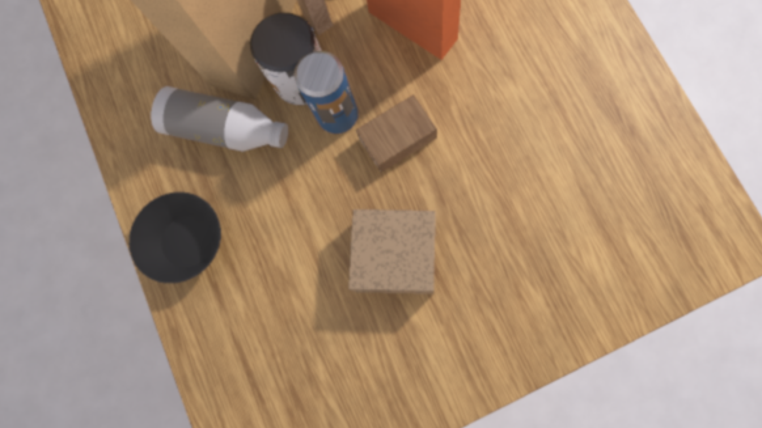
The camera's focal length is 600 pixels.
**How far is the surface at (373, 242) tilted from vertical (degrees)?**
90°.

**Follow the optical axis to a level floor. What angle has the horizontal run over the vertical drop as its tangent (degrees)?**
12°.

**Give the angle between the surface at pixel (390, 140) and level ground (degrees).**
0°.

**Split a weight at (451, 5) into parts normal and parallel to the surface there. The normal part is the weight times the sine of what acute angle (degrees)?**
0°.

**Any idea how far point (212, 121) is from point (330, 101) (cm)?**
15.9 centimetres.

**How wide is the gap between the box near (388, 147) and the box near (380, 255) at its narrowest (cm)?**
5.8 centimetres.

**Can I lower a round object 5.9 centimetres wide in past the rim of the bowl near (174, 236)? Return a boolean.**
True

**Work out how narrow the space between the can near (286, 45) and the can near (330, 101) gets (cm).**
0.6 centimetres.

